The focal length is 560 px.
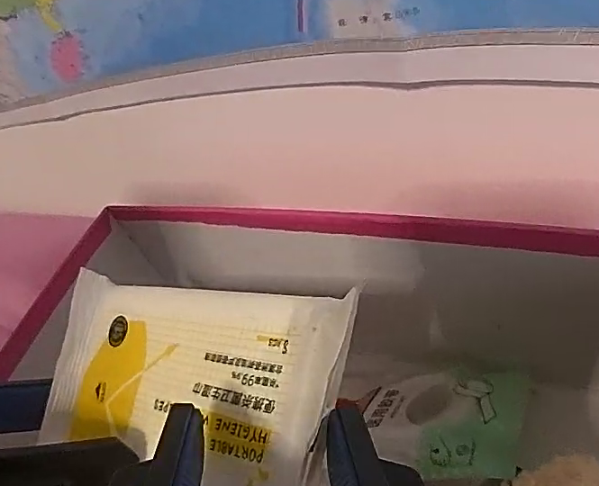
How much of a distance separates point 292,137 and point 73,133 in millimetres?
170

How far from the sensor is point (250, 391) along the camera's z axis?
0.133 meters

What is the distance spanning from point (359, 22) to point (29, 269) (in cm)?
35.4

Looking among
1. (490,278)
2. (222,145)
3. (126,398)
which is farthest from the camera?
(222,145)

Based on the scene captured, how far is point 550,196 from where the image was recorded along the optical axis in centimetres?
20.0

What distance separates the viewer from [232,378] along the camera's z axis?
138 mm

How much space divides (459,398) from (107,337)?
0.425ft

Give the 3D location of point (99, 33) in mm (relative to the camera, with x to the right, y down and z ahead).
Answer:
(-101, -109, 258)

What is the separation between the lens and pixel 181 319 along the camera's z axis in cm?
15.7

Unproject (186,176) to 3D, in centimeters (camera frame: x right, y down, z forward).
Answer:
(-6.5, -3.8, 31.2)

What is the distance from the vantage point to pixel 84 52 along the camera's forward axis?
0.274m

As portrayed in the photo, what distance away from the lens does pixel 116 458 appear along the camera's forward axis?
0.139 m

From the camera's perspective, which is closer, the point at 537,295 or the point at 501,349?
the point at 537,295

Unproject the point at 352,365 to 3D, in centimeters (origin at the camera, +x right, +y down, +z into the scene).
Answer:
(2.5, 5.7, 25.5)

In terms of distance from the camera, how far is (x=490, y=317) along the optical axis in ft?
0.637

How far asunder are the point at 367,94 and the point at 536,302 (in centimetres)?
10.2

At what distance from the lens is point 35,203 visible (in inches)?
17.46

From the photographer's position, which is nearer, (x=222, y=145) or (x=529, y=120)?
(x=529, y=120)

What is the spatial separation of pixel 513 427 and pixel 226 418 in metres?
0.107

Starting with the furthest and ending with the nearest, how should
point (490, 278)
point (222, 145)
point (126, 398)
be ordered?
point (222, 145) → point (490, 278) → point (126, 398)

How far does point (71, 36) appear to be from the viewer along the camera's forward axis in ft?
0.882

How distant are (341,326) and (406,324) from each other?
0.105 m

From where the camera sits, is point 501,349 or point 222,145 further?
point 222,145
